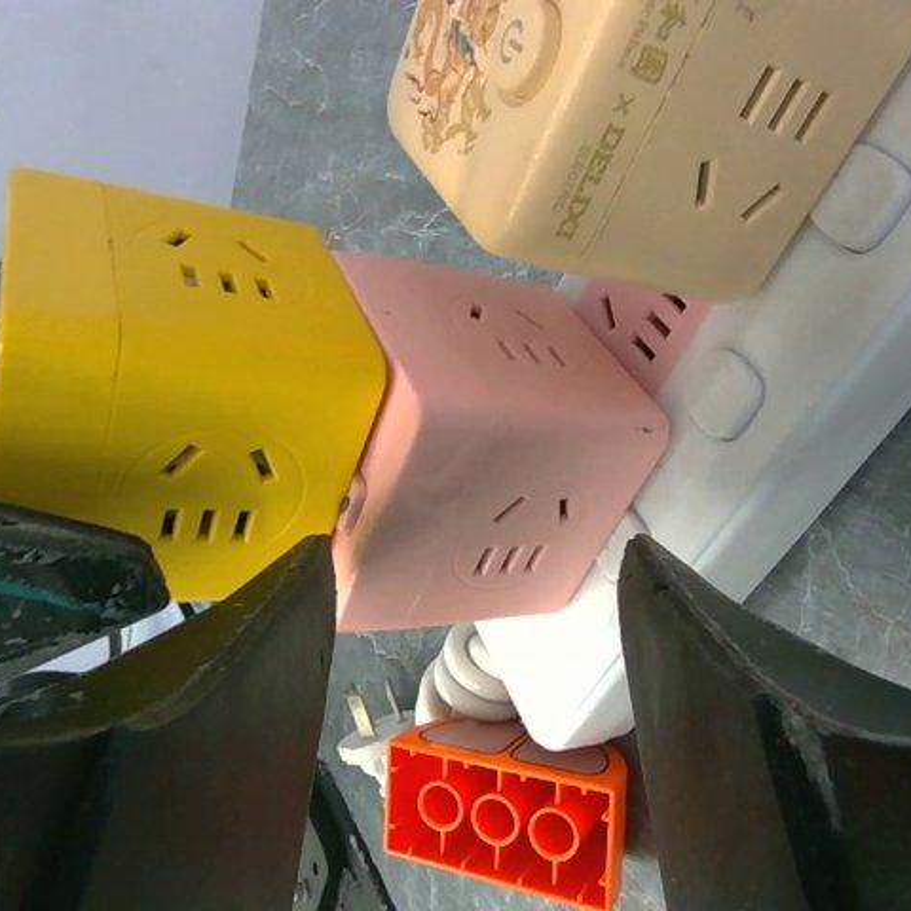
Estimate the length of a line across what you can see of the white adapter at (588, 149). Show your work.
Actual span ≈ 7.3 cm
Endpoints: (405, 149), (849, 149)
Span in pixels = 849 − 405 = 444 px
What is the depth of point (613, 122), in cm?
11.2
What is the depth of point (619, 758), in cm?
20.4
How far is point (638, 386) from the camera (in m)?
0.17
